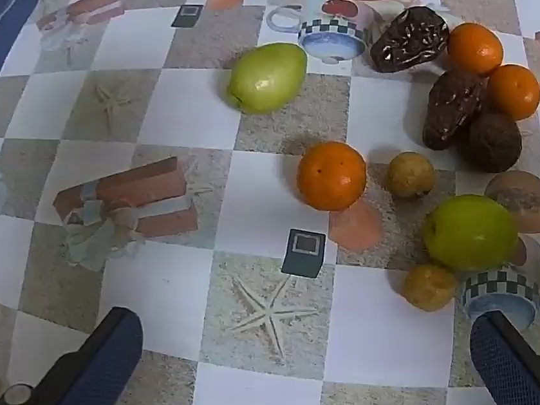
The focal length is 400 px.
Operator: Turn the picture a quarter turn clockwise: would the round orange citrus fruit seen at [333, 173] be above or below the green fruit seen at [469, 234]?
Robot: above
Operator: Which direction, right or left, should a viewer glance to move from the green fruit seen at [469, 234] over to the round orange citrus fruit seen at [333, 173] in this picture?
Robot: left
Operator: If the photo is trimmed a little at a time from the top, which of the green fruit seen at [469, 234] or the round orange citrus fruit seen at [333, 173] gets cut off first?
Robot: the round orange citrus fruit
